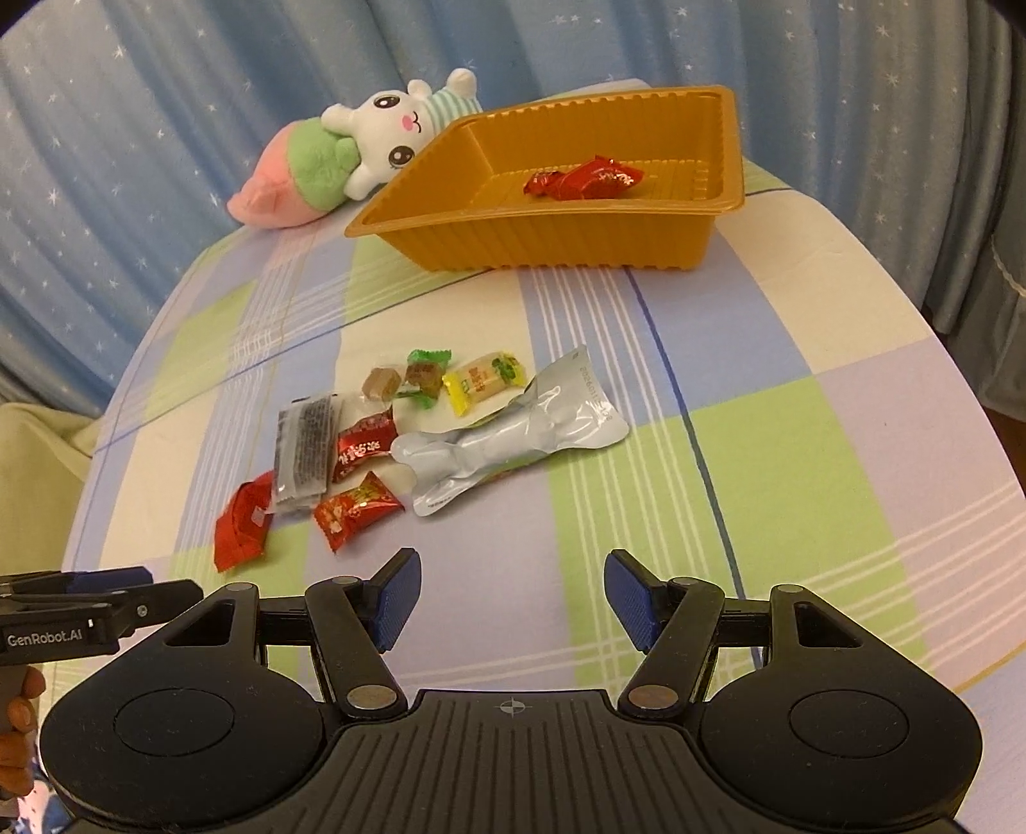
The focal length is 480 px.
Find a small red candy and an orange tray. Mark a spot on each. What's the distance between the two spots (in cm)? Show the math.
Small red candy: at (351, 510), depth ≈ 24.2 cm
Orange tray: at (628, 229), depth ≈ 25.3 cm
Offset across the image ≈ 22.0 cm
Depth offset = 25.3 - 24.2 = 1.1 cm
Straight-line distance = √(offset across the image² + depth offset²) = √(22.0² + 1.1²) = 22.0 cm
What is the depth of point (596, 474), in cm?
22.8
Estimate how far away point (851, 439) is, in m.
0.19
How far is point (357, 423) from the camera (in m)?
0.28
